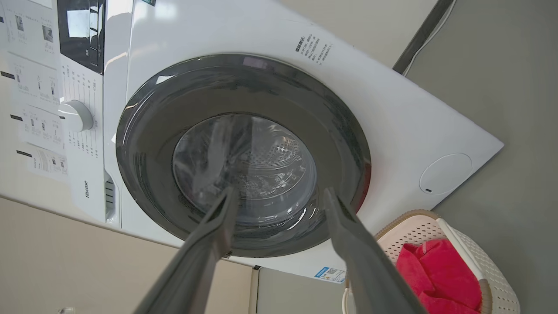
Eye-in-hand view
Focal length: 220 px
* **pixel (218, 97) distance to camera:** 31 cm
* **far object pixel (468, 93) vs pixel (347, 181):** Pixel (468, 93)
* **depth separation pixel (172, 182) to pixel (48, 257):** 37 cm
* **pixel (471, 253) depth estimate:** 30 cm
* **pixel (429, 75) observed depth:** 58 cm
